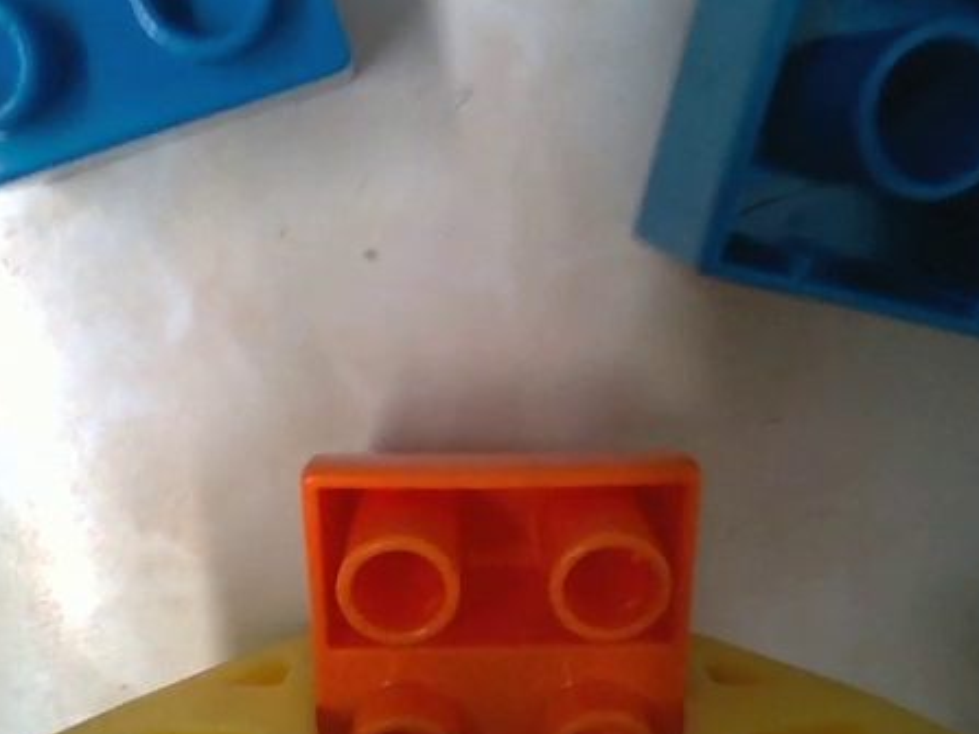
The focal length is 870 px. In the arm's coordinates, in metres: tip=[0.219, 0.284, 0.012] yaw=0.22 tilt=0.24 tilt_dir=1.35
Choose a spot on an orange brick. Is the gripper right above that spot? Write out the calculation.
Orange brick: pixel (502, 588)
Going straight down, the gripper lands at: (479, 681)
Gap right in the picture ≈ 0.000 m
Gap up in the picture ≈ 0.022 m
Picture right, in the arm's axes = (cos(yaw), sin(yaw)) = (cos(0.22), sin(0.22)) = (0.976, 0.218)
Picture up, in the arm's axes = (-sin(yaw), cos(yaw)) = (-0.218, 0.976)
Move = gap right * picture right + gap up * picture up = 0.000 * (0.976, 0.218) + 0.022 * (-0.218, 0.976) = (-0.005, 0.021) m
Target = tip + move = (0.219, 0.284) + (-0.005, 0.021) = (0.214, 0.305) m
Length of the move = sqrt((-0.005)^2 + 0.021^2) = 0.022 m
Lined up (within 0.02 m)? 0.022 >= 0.02, so no
